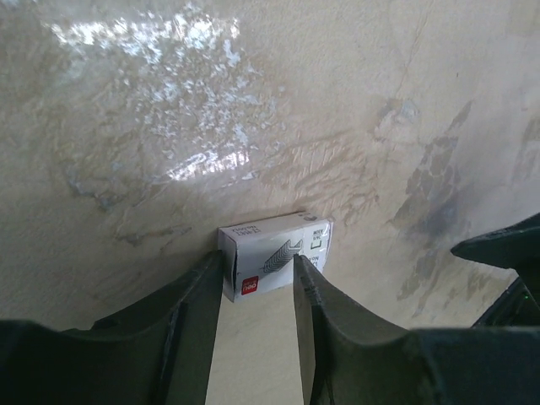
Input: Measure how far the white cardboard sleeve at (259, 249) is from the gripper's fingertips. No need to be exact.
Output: around 1 centimetre
